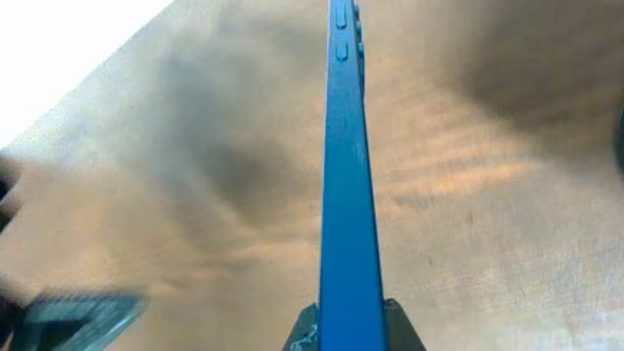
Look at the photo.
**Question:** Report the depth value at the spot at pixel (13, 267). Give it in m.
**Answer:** approximately 0.710 m

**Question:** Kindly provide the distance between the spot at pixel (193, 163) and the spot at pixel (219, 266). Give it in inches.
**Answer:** approximately 4.7 in

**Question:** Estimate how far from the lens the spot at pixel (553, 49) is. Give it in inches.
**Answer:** approximately 10.9 in

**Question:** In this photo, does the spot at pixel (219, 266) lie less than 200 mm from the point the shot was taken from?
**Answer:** nope

